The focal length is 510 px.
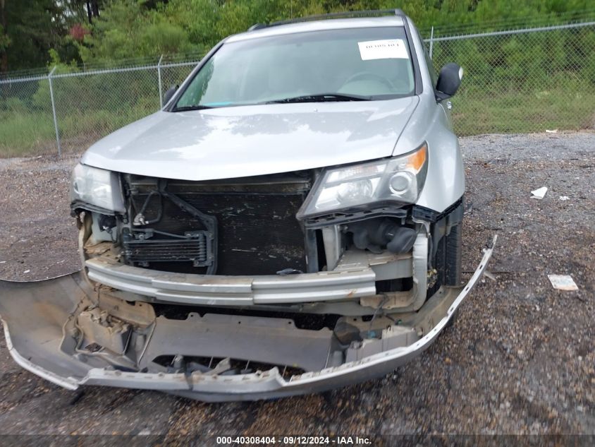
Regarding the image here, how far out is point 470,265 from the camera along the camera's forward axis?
13.4ft

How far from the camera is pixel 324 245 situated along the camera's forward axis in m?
2.40

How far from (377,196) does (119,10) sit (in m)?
16.3

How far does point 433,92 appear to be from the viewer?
330cm

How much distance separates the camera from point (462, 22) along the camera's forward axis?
12323mm

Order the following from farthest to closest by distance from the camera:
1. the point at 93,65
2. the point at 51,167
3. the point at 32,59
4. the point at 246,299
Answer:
the point at 32,59
the point at 93,65
the point at 51,167
the point at 246,299

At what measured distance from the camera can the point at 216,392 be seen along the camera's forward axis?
2.28 meters

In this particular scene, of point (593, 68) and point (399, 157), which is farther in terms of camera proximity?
point (593, 68)

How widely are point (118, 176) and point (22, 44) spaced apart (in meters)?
22.8

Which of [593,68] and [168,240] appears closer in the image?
[168,240]

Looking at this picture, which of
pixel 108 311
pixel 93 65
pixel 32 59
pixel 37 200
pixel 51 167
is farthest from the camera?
pixel 32 59

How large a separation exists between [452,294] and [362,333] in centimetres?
51

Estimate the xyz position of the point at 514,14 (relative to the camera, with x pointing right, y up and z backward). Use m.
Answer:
(5.08, 4.87, -11.85)

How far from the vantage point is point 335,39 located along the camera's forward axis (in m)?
3.81

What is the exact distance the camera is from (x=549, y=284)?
3.73 m

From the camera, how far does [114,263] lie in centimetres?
268

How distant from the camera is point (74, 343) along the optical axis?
9.46ft

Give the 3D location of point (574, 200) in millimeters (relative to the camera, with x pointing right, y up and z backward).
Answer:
(2987, 250, -5463)

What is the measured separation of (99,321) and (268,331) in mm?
1001

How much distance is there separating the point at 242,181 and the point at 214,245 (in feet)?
1.30

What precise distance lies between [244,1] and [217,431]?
14962 mm

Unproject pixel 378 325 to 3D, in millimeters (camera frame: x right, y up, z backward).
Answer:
(411, -516, -2563)

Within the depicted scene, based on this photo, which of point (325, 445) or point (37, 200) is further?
point (37, 200)
